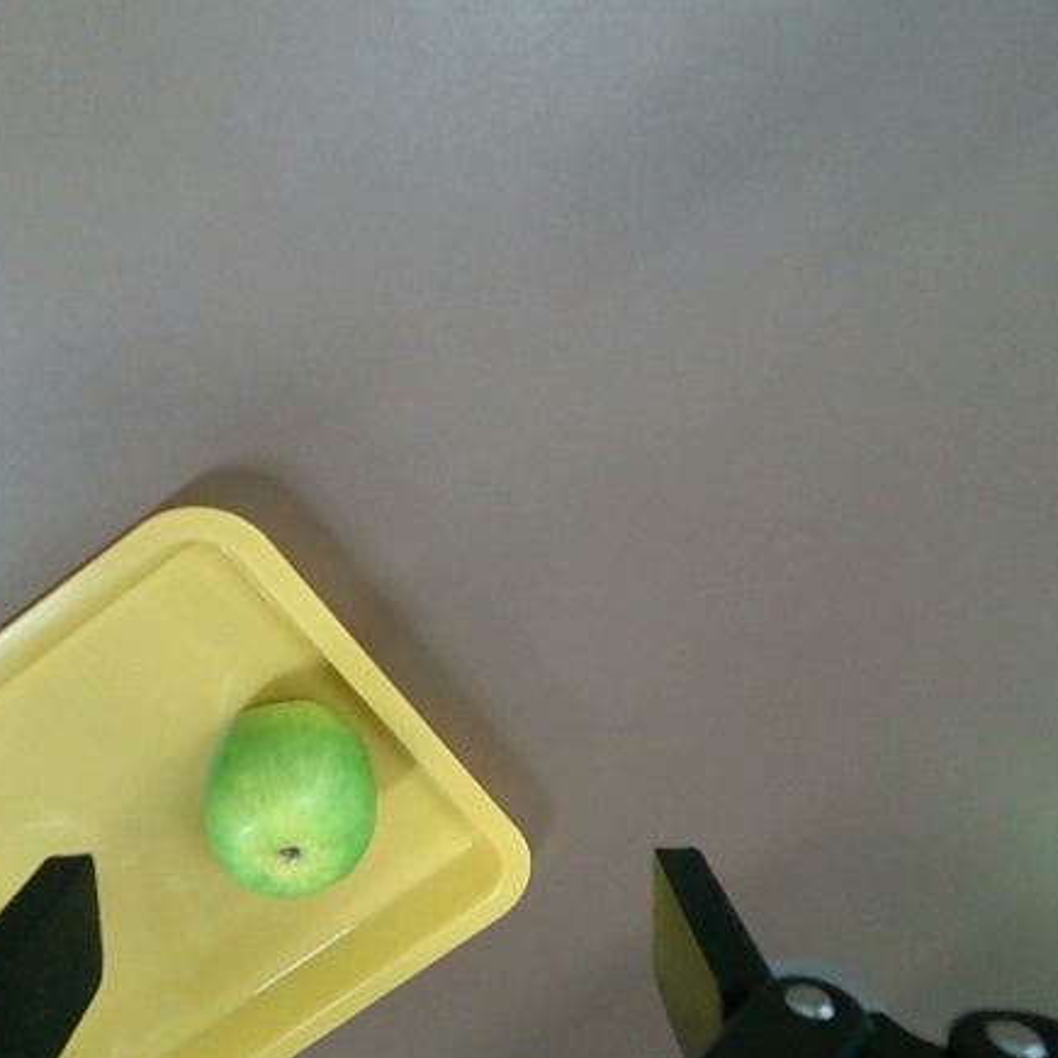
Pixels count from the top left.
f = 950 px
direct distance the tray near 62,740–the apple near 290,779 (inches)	5.0
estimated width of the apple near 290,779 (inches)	2.8
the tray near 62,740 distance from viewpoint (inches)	17.4
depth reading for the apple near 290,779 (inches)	15.4
